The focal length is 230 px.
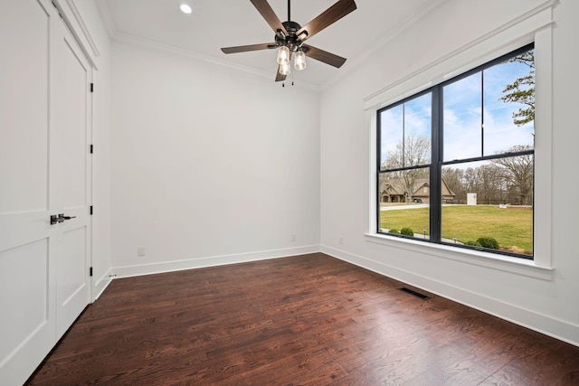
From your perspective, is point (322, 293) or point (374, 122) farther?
point (374, 122)

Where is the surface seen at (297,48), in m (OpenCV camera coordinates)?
(0.08, -1.50, 2.37)

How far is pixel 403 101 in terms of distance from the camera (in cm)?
329

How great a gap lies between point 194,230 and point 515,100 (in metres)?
4.21

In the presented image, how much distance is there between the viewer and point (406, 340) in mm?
1801

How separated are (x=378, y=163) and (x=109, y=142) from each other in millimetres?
3898

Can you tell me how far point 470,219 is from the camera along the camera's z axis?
99.9 inches

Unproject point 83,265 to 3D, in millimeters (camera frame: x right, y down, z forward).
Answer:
(-2080, 731, 2312)

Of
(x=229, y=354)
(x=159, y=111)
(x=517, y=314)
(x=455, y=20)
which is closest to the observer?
(x=229, y=354)

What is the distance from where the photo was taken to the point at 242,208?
399 cm

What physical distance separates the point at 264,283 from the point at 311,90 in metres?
3.74

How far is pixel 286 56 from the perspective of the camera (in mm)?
2334

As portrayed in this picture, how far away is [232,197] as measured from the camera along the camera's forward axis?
3.91 meters

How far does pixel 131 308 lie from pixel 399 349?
2496 mm

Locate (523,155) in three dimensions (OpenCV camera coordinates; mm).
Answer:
(2196, -348, 2148)

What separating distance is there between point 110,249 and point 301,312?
2.73 metres

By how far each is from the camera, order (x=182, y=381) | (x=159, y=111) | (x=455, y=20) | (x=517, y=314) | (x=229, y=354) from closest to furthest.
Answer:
(x=182, y=381) < (x=229, y=354) < (x=517, y=314) < (x=455, y=20) < (x=159, y=111)

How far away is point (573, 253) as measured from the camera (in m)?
1.74

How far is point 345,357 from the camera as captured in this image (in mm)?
1606

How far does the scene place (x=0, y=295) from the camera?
4.04 feet

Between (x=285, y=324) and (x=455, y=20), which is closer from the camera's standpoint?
(x=285, y=324)

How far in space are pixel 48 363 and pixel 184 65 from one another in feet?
12.3
